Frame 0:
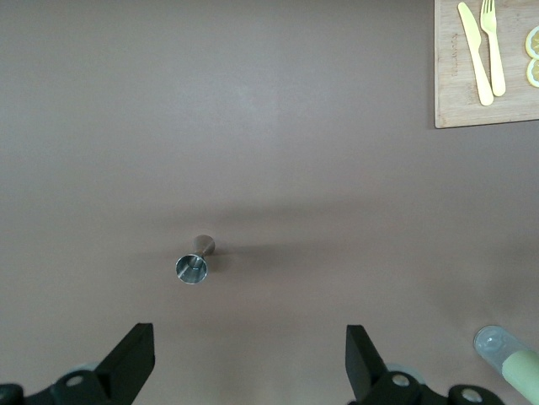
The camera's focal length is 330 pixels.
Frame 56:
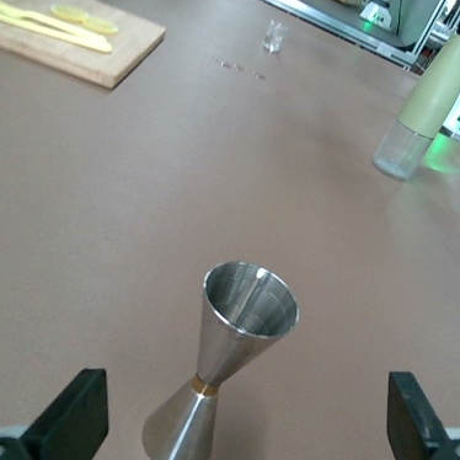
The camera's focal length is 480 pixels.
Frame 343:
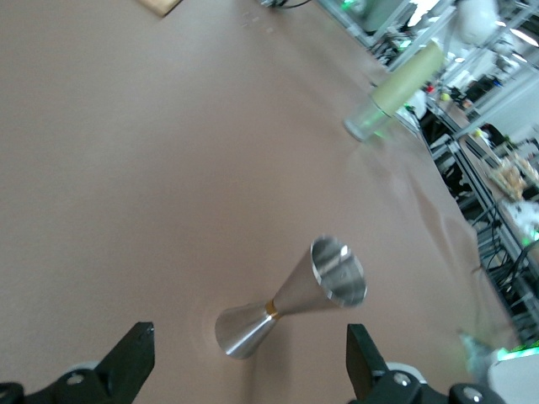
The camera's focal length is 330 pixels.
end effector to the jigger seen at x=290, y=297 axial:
0.045 m.
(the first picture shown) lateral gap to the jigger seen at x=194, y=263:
Left 0.112 m.
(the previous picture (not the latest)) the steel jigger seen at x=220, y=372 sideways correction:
Left 0.019 m.
